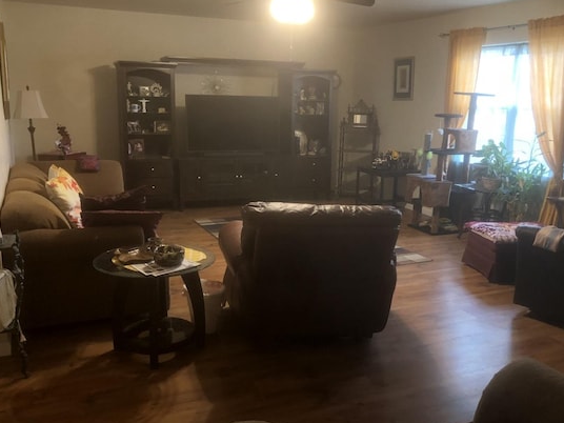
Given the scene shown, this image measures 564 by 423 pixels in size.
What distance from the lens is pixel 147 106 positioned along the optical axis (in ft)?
20.8

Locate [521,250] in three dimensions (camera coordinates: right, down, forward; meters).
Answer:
(1.59, 0.26, 3.38)

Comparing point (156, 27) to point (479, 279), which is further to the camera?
point (156, 27)

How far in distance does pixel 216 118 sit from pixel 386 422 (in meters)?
5.01

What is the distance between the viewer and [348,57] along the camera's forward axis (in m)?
7.49

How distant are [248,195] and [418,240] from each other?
248 cm

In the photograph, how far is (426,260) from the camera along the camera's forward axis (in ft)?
15.1

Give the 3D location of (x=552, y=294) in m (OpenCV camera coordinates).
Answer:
(1.72, 0.53, 3.22)

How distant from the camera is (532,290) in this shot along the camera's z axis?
334 cm

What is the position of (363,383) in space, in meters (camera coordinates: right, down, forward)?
(0.41, 0.86, 2.56)

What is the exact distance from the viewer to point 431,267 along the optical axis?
4399mm

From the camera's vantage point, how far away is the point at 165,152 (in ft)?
22.0

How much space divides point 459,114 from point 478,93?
29cm

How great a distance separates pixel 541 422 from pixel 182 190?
220 inches

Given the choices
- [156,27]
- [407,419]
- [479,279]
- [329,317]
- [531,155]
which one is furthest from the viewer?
[156,27]

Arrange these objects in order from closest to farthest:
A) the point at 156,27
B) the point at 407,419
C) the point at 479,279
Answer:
the point at 407,419, the point at 479,279, the point at 156,27

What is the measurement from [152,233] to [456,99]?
4.03 metres

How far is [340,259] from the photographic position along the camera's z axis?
2634 mm

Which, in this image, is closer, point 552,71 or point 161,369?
point 161,369

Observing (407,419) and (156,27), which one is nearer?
(407,419)

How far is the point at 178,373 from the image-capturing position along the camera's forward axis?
2635 millimetres

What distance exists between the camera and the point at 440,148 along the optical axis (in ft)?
18.1

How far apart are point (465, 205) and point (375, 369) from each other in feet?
11.1
